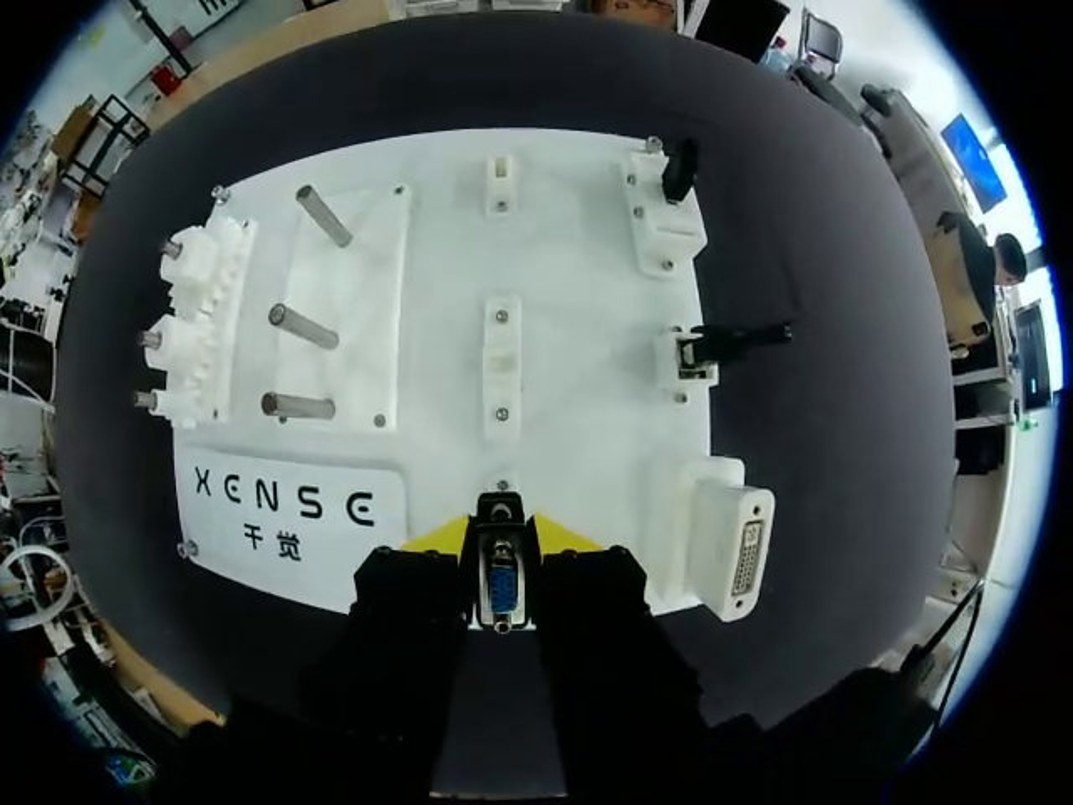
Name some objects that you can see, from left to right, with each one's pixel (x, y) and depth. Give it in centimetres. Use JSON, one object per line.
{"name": "metal peg", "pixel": [272, 403], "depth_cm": 9.5}
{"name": "metal peg", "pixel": [282, 317], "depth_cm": 9.7}
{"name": "metal peg", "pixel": [312, 203], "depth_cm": 10.6}
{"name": "white plastic bracket", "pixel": [354, 290], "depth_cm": 14.3}
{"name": "white plastic bracket", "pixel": [500, 190], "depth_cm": 14.4}
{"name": "white plastic bracket", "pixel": [502, 361], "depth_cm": 14.2}
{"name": "white plastic bracket", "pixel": [668, 237], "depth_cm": 13.4}
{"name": "white plastic bracket", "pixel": [673, 378], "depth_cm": 13.4}
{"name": "white plastic bracket", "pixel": [716, 527], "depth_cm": 9.6}

